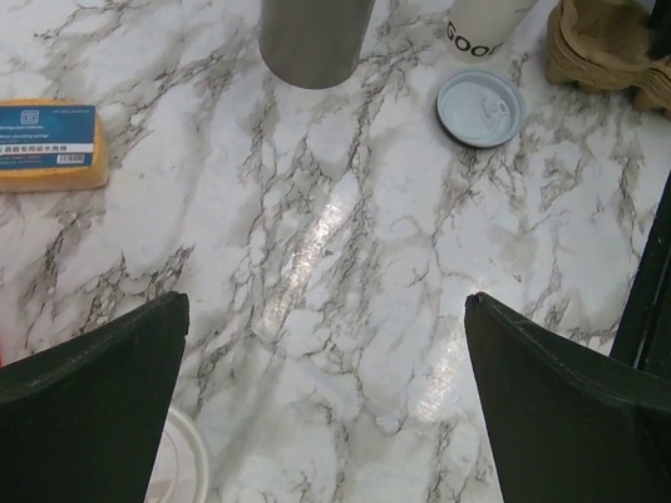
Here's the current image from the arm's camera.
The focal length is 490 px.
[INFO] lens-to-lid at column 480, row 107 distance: 52.0 cm
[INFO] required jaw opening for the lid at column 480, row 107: 9.1 cm
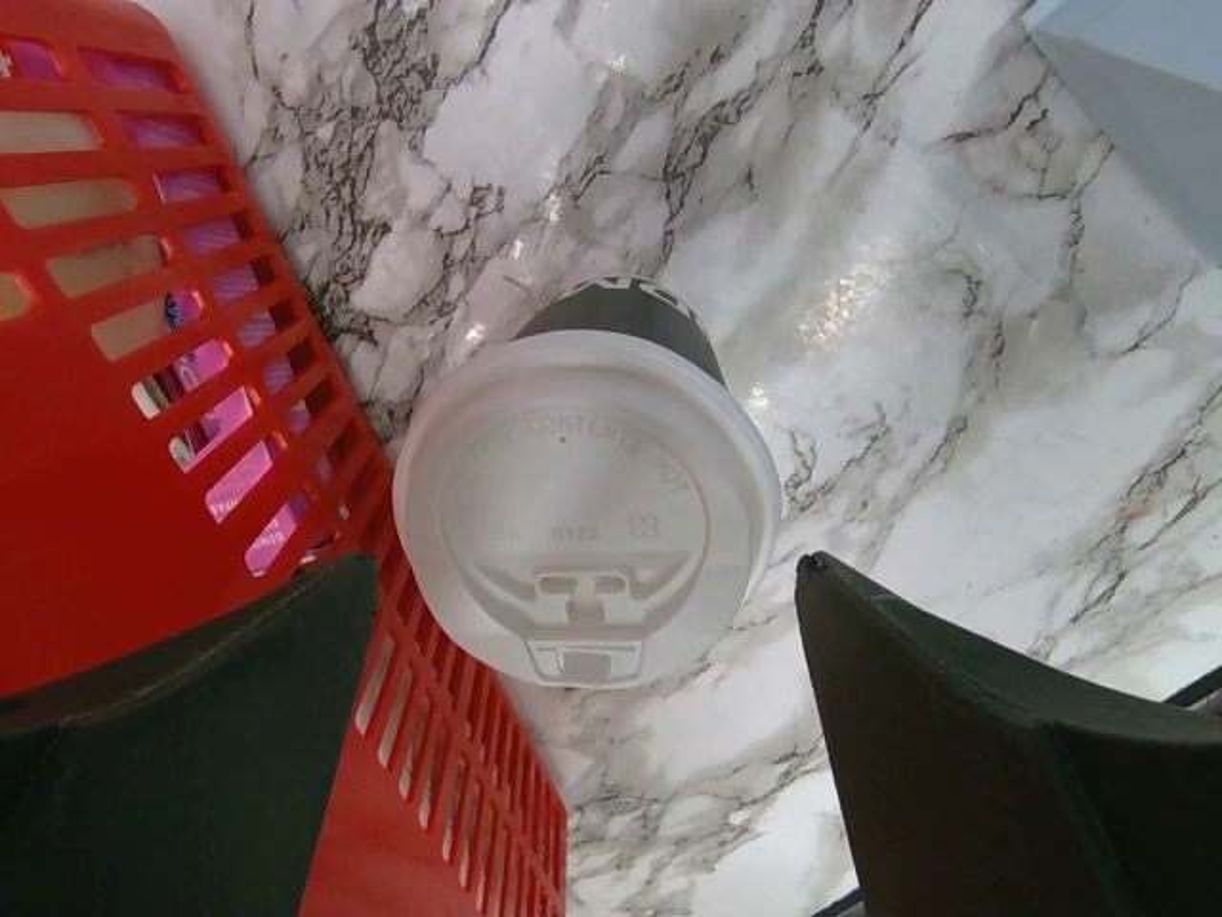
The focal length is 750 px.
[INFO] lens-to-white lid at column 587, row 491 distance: 15.1 cm
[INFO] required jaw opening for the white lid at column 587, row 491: 8.0 cm
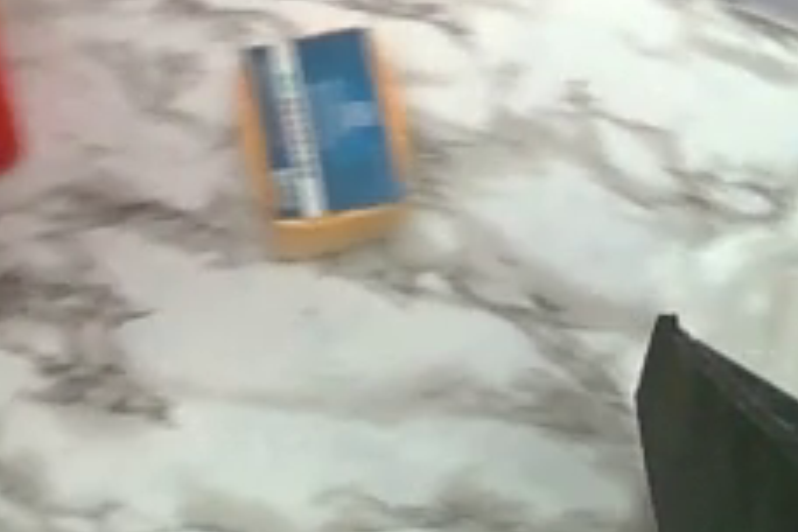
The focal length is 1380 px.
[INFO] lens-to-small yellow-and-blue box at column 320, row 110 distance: 65.9 cm
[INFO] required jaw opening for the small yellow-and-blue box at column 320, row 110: 7.4 cm
